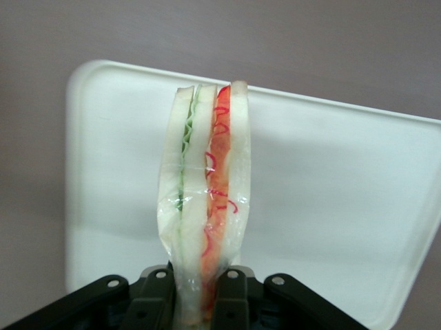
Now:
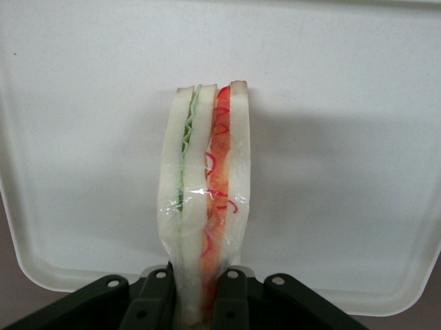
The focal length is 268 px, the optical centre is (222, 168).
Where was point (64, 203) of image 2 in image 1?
[117, 235]
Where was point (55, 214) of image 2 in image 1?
[107, 243]
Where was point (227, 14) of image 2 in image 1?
[272, 107]
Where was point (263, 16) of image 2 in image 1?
[298, 111]
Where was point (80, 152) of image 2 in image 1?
[141, 195]
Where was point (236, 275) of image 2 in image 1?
on the gripper
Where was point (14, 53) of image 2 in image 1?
[104, 117]
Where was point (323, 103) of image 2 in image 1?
[334, 174]
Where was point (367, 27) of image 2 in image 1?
[368, 126]
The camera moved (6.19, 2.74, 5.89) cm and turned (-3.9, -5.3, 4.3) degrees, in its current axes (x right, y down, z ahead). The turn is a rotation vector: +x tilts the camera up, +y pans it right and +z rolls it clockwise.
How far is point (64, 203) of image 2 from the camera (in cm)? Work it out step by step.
In image 1: (117, 235)
Lens distortion: small
With the camera's turn undone = (117, 235) rotated by (3.9, 5.3, -4.3) degrees = (150, 221)
Shift in x = 150 - 64 = 86 px
Pixels from centre = 150 - 222 = -72 px
Depth = (focal length × move right - pixels from centre × move ahead) / shift = (268 × 6.19 - (-72) × 5.89) / 86 = (1658.92 - (-424.08)) / 86 = 2083 / 86 = 24.2 cm
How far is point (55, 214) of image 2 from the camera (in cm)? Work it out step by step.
In image 1: (107, 243)
Lens distortion: small
With the camera's turn undone = (107, 243) rotated by (3.9, 5.3, -4.3) degrees = (142, 229)
Shift in x = 142 - 55 = 87 px
Pixels from centre = 142 - 222 = -80 px
Depth = (focal length × move right - pixels from centre × move ahead) / shift = (268 × 6.19 - (-80) × 5.89) / 87 = (1658.92 - (-471.2)) / 87 = 2130.12 / 87 = 24.5 cm
